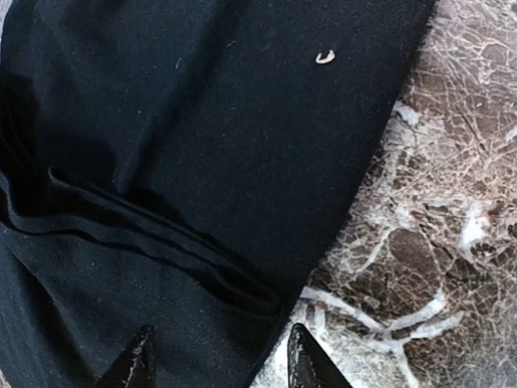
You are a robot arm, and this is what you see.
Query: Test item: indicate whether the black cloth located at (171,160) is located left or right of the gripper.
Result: Left.
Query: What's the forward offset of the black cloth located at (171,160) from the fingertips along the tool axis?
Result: Roughly 6.3 centimetres.
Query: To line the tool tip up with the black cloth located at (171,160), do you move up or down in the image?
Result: Up.
